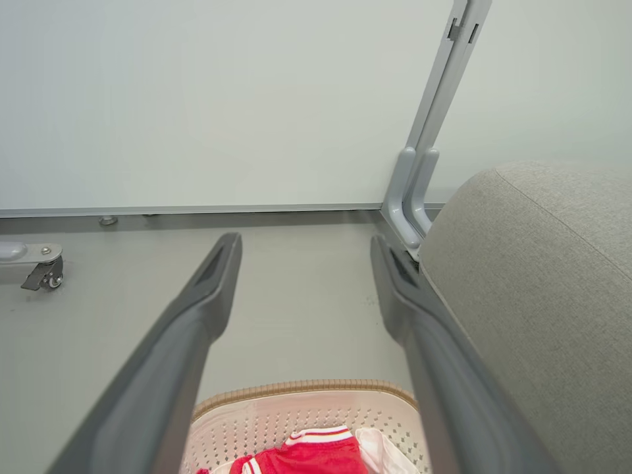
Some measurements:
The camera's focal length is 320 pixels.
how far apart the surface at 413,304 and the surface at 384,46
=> The distance is about 0.640 m.
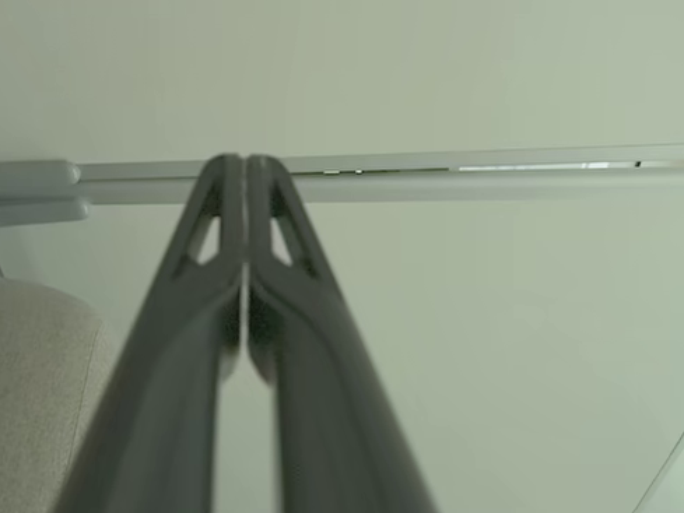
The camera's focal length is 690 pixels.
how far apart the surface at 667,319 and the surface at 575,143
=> The distance is about 0.401 m.
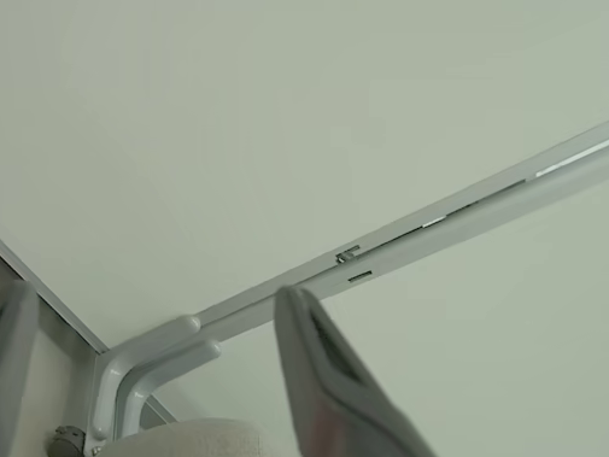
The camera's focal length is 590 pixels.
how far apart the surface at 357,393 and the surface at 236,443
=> The distance is about 0.610 m.
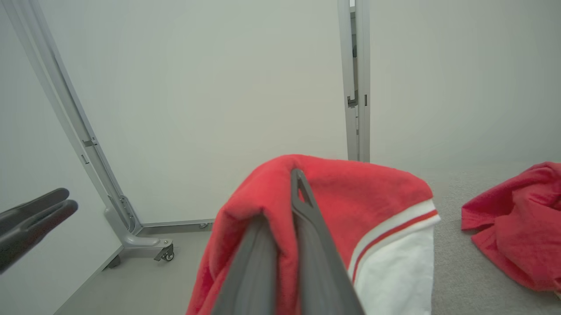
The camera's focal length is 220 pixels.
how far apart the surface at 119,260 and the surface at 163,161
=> The distance is about 0.459 m.
